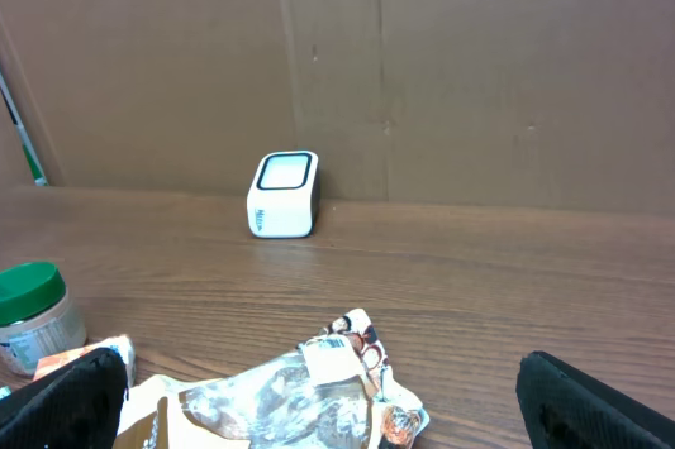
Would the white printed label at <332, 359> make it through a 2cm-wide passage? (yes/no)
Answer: No
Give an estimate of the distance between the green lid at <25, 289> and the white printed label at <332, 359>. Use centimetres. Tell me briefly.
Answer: About 26.7cm, straight-line.
